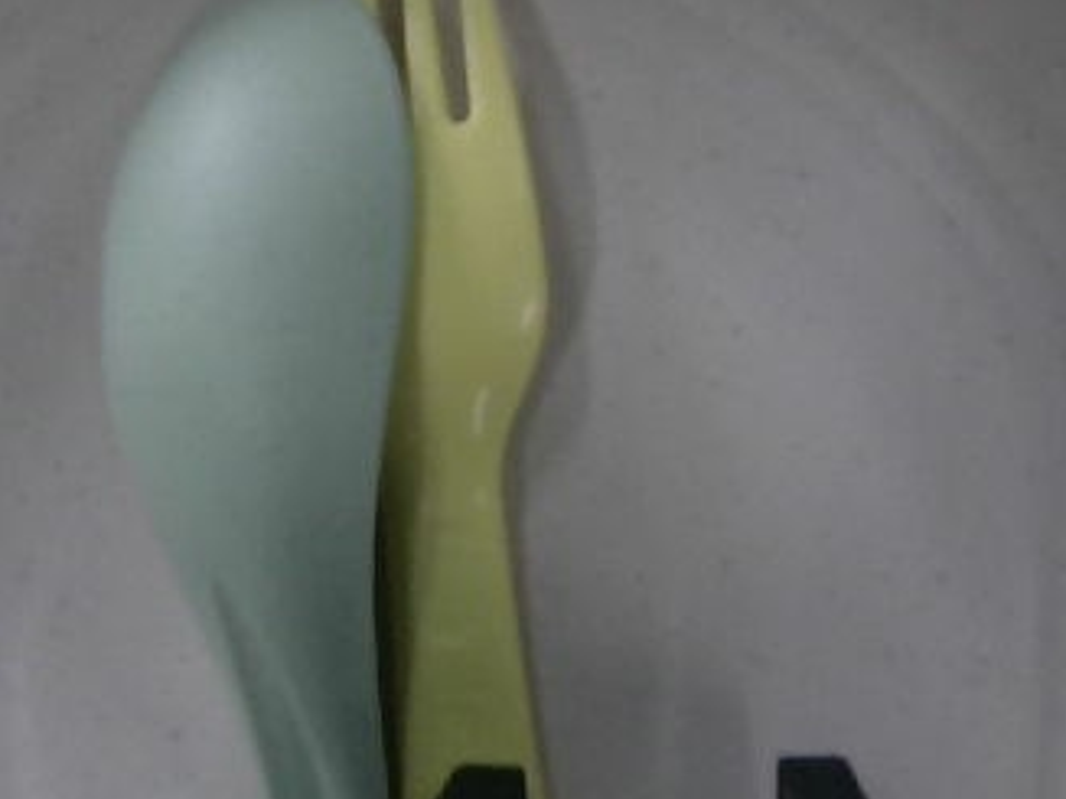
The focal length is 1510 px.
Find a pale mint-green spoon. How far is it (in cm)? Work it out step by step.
Position in the image: (262, 190)
Edges: (122, 446), (379, 446)
Apparent size = 379 − 122 = 257 px
Physical size ≈ 2.6 cm
Distance from the camera = focal length × physical size / apparent size = 1510 × 2.6 / 257 = 15.3 cm
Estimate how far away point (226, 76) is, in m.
0.153
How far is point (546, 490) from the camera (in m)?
0.168
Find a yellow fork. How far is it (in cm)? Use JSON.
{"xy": [477, 288], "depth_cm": 16.0}
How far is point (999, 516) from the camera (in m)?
0.164
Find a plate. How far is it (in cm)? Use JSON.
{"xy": [950, 464], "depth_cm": 16.5}
